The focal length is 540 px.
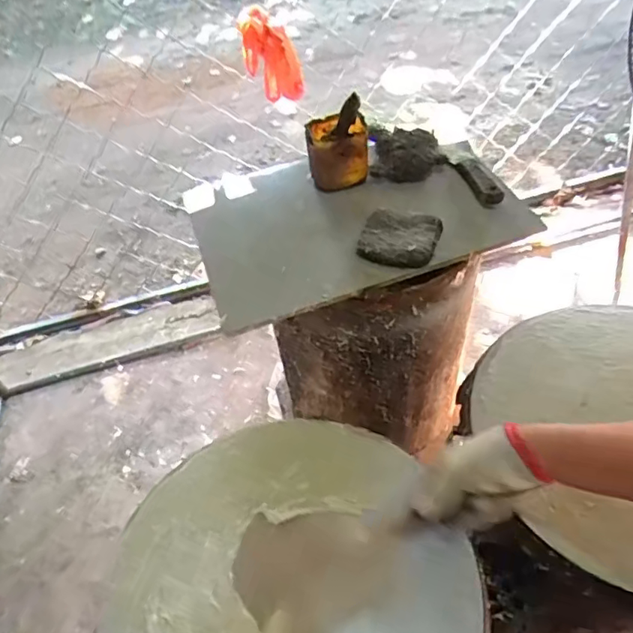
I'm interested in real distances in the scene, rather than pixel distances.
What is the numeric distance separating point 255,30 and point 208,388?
1.17 m

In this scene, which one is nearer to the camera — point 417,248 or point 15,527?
point 417,248

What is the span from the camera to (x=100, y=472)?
161.8 cm

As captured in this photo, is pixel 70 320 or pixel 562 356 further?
pixel 70 320

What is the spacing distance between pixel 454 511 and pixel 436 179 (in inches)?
20.58

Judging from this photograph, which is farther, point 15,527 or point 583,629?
point 15,527

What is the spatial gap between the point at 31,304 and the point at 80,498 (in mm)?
1032

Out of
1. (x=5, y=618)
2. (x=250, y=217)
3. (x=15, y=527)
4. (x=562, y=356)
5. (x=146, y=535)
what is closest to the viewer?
(x=146, y=535)

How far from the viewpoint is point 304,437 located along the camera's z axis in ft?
2.21

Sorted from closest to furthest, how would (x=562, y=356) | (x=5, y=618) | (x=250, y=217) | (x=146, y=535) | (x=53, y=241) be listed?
(x=146, y=535), (x=562, y=356), (x=250, y=217), (x=5, y=618), (x=53, y=241)

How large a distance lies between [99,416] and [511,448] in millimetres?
1558

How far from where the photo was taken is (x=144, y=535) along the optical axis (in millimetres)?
604

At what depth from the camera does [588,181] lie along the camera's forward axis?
8.510 feet

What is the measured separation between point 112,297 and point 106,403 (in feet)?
2.07

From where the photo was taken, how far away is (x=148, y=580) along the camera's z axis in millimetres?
572

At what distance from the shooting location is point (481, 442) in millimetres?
531

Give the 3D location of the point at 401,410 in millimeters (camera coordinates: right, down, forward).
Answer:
(152, 168, 953)

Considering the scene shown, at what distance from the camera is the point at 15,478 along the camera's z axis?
1.65 metres

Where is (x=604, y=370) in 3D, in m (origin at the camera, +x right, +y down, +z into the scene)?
(0.376, 0.070, 0.697)

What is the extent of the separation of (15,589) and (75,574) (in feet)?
0.53

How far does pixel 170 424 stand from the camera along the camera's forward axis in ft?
5.68

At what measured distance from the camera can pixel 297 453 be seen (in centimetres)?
65.8

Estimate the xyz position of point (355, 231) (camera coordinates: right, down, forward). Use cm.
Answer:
(5.8, -12.7, 79.9)
